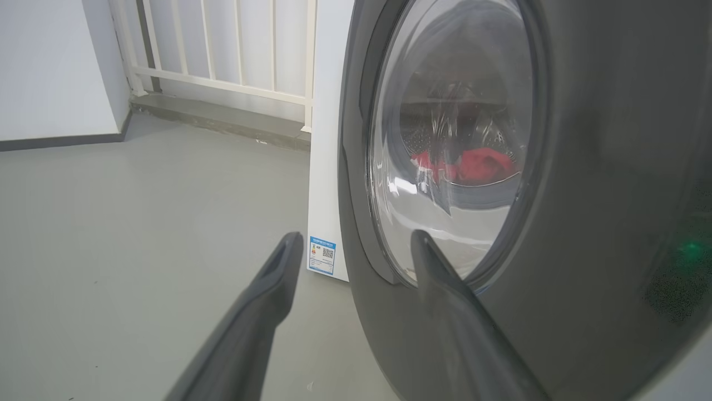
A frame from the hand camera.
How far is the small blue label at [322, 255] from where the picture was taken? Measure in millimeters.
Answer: 670
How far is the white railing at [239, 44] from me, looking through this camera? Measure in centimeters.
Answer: 114
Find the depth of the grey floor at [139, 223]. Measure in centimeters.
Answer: 81
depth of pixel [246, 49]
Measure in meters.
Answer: 1.15
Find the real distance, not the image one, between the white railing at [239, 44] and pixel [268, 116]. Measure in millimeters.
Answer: 337
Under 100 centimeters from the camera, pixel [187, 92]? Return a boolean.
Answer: false
